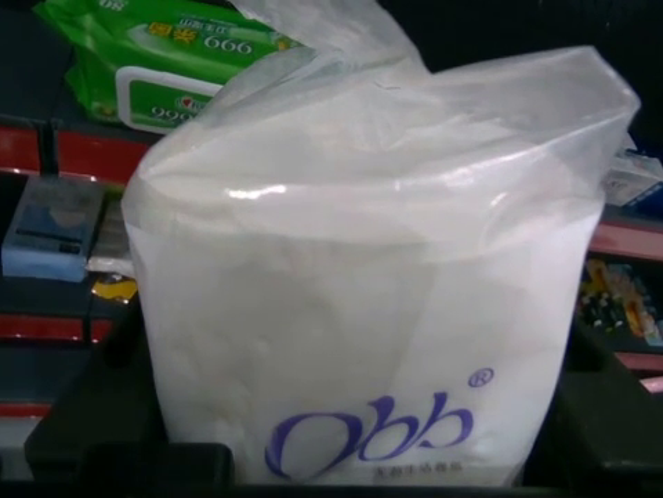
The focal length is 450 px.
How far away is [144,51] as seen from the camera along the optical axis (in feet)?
1.02

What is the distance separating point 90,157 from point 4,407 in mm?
827

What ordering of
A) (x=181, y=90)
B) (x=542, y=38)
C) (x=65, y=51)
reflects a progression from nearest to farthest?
(x=181, y=90)
(x=65, y=51)
(x=542, y=38)

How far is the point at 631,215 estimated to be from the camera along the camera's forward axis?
1.880ft

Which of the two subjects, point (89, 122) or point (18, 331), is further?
point (18, 331)

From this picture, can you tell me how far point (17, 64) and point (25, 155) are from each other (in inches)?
3.60

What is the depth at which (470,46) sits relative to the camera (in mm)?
702

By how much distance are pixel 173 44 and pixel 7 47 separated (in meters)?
0.20

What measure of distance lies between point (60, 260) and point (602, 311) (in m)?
1.10

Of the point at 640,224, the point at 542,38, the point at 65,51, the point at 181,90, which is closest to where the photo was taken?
the point at 181,90

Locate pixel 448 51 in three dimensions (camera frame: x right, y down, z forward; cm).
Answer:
(17.3, -29.6, 69.8)

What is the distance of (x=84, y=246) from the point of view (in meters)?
0.70

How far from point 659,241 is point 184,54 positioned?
591 millimetres

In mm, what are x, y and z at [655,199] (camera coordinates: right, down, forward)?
(384, -58, 571)

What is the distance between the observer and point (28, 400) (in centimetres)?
92.7

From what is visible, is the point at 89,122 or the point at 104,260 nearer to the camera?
the point at 89,122

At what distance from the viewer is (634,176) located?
1.784 ft

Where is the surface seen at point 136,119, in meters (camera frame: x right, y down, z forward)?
(-0.160, -0.105, 0.360)

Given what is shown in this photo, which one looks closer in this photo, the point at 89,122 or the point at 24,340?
the point at 89,122

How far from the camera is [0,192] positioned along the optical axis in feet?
2.38

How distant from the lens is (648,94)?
821mm

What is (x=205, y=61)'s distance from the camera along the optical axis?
325mm

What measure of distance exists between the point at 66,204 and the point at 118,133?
1.438ft
